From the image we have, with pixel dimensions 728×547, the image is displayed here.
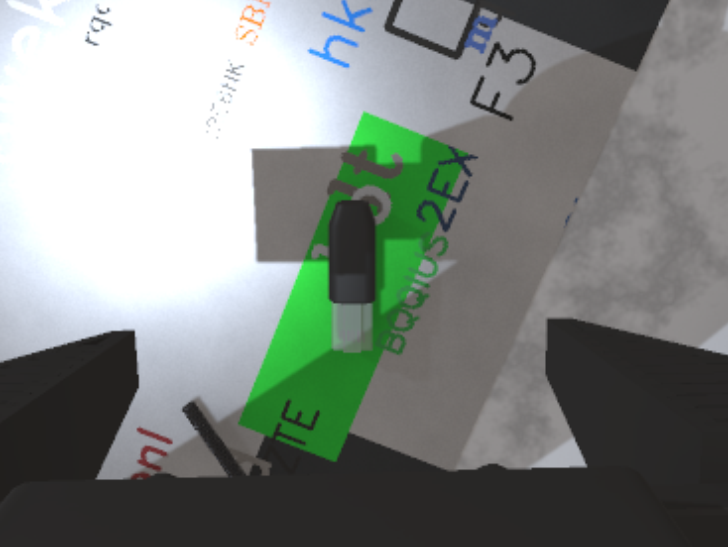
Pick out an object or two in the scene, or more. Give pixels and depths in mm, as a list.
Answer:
- bolt (213, 440): 261 mm
- plug (352, 274): 239 mm

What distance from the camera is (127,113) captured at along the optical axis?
24.1 cm

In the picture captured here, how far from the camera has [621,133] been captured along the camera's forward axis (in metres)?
0.241

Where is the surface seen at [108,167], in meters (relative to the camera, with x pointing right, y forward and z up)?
(-0.076, 0.245, 0.031)

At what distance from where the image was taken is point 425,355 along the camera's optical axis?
25.8 centimetres

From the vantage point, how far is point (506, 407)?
26.3 centimetres

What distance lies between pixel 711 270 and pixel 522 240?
0.057m

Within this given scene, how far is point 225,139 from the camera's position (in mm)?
242

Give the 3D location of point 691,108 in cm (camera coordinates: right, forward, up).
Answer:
(9.4, 23.8, 4.8)

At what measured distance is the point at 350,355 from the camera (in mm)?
259

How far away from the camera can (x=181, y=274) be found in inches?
9.96

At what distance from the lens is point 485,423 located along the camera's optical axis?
0.264 meters
